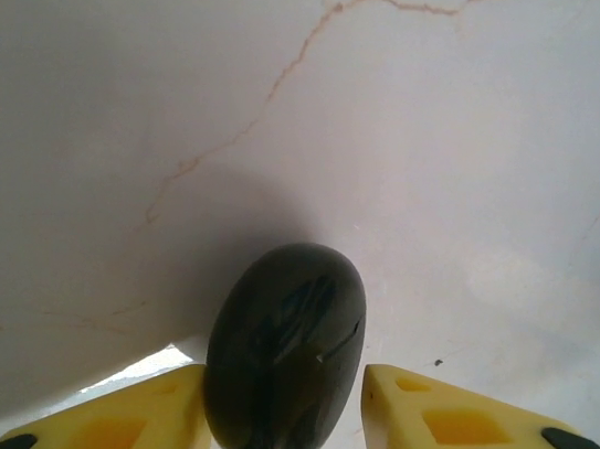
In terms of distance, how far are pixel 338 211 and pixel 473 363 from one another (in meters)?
0.100

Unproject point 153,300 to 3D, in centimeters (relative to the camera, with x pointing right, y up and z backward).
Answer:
(-3.3, -1.7, -9.5)

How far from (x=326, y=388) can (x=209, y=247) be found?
40 mm

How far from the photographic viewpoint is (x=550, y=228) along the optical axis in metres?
0.173

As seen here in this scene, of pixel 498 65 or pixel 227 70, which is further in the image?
pixel 498 65

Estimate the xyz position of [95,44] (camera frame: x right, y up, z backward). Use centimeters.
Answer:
(-3.6, 3.2, -7.5)

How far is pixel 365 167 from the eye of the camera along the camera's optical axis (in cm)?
11.5

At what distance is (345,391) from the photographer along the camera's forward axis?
93mm

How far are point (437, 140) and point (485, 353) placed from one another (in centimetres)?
9.6

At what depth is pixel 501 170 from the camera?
5.73 inches

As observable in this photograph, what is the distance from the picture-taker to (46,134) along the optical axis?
75 mm

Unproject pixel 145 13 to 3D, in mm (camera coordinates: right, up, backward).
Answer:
(-28, 39, -78)

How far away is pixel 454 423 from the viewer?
6.8 centimetres

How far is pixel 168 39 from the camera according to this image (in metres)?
0.081

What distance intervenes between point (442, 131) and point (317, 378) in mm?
81

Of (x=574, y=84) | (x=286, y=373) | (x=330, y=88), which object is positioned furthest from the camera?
(x=574, y=84)

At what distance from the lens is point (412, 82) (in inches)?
4.52

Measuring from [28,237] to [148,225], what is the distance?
0.073 ft

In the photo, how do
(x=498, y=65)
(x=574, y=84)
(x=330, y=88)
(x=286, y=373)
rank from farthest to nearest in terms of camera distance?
(x=574, y=84), (x=498, y=65), (x=330, y=88), (x=286, y=373)

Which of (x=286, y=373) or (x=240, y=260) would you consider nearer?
(x=286, y=373)

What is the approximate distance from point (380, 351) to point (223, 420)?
7.4cm

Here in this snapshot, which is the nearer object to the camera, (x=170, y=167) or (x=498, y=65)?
(x=170, y=167)

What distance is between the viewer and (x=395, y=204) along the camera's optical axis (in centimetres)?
12.5
